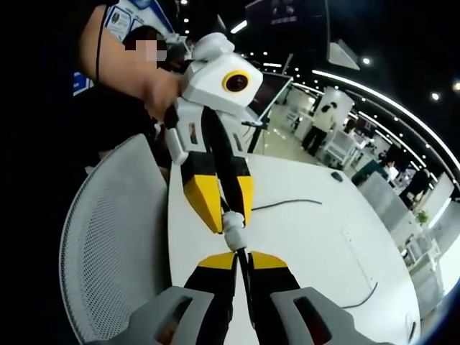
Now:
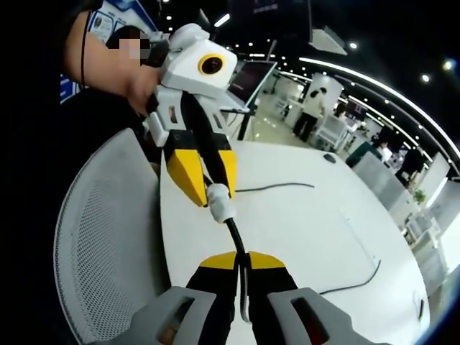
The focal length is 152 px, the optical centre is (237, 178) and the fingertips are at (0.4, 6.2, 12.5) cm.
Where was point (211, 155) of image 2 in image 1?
[229, 180]
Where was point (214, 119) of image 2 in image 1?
[234, 140]
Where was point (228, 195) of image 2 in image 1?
[243, 223]
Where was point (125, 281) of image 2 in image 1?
[128, 281]
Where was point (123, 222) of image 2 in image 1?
[131, 226]
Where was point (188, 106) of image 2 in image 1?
[209, 123]
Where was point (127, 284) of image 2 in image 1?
[130, 284]
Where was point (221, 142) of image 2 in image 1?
[240, 166]
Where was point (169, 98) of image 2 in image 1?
[190, 113]
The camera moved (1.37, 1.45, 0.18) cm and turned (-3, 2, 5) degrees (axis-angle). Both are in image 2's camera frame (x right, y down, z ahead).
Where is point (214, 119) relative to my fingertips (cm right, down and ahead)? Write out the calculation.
Same point in image 1: (234, 140)
Lens distortion: too large to triangulate
Depth by eye ≈ 15.8 cm
Right of the camera ≈ -2.5 cm
Down from the camera ≈ -6.5 cm
From the fingertips = (right, down, depth) − fingertips = (-2.5, -6.5, 15.8) − (0.4, 6.2, 12.5) = (-2.9, -12.7, 3.3) cm
Would the fingertips close on that exact spot? no
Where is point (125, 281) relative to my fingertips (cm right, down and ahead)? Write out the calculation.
Same point in image 1: (128, 281)
Lens distortion: too large to triangulate
Depth by eye ≈ 14.5 cm
Right of the camera ≈ -17.2 cm
Down from the camera ≈ 15.9 cm
From the fingertips = (right, down, depth) − fingertips = (-17.2, 15.9, 14.5) − (0.4, 6.2, 12.5) = (-17.6, 9.7, 2.0) cm
Would the fingertips close on that exact spot? no
